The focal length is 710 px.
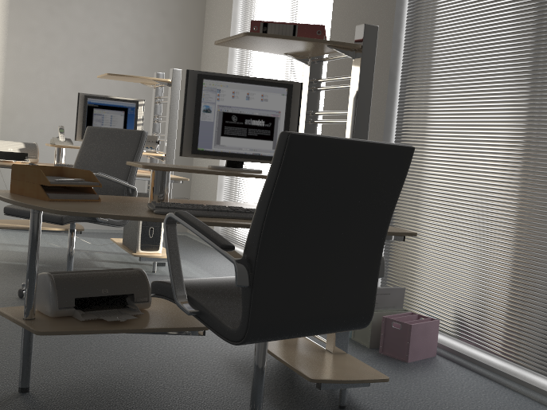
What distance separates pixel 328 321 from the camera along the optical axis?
2.08 metres

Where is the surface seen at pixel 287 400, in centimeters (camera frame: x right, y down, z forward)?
(5, 79, 285)

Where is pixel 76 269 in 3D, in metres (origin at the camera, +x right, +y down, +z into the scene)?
(-1.44, 0.47, 5.19)

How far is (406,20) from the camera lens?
4.28 metres

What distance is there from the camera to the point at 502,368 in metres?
3.40

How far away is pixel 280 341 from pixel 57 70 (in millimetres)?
4706

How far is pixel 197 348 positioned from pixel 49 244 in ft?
10.6

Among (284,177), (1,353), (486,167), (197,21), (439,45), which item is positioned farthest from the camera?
(197,21)

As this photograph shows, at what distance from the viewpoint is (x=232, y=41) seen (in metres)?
3.10

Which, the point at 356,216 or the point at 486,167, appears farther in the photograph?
the point at 486,167

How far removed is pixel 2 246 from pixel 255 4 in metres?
3.09

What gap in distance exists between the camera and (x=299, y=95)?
3146mm

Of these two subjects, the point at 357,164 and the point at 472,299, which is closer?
the point at 357,164

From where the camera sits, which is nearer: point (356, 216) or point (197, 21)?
point (356, 216)

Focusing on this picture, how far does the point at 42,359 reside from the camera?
10.2ft

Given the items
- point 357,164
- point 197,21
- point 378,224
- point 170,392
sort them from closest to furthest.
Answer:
point 357,164 → point 378,224 → point 170,392 → point 197,21

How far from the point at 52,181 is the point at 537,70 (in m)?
2.25

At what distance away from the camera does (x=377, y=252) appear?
216cm

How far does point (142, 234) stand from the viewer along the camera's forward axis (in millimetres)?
5284

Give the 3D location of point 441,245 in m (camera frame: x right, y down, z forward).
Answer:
(0.93, 0.22, 3.89)

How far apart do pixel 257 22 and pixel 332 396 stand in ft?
5.29

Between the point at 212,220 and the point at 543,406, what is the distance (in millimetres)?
1705

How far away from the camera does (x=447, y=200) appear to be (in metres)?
3.87
